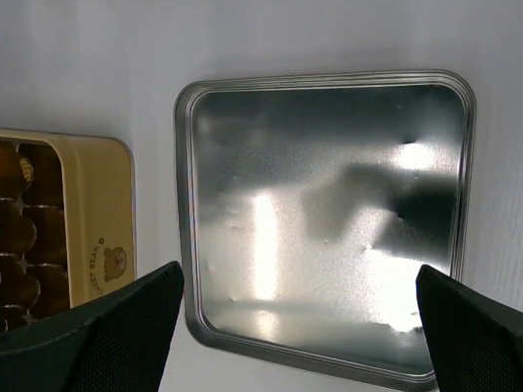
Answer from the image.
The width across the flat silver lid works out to 19.5 cm.
